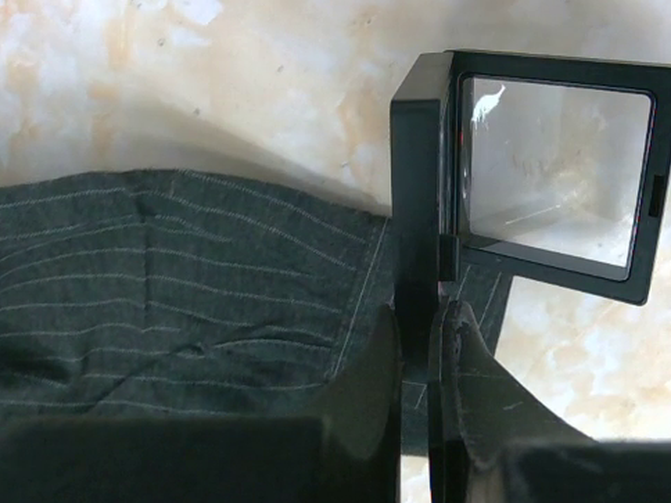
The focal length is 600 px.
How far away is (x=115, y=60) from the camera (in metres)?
0.225

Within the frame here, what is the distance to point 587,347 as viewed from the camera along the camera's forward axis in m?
0.215

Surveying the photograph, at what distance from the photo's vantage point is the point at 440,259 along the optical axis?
0.129m

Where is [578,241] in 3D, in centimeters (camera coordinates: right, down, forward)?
(8.6, -0.3, 20.2)

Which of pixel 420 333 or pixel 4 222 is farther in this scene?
pixel 4 222

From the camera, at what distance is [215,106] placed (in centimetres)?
22.1

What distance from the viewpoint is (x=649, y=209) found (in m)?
0.154

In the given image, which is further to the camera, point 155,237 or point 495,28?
point 155,237

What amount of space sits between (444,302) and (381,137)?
90mm

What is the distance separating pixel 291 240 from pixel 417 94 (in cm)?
11.1

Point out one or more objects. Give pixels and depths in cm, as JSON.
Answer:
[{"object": "box", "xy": [553, 175], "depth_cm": 19.6}, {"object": "shirt", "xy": [107, 294], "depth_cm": 25.4}]

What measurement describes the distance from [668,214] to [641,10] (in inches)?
2.69

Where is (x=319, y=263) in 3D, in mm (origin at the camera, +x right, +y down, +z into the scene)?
(-5, 4, 222)

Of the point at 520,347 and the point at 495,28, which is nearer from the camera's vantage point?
the point at 495,28

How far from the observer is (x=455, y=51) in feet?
0.564

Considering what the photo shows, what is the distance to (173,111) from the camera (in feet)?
0.741

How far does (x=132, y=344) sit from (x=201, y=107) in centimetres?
10.4

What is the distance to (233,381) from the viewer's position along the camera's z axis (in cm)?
24.8
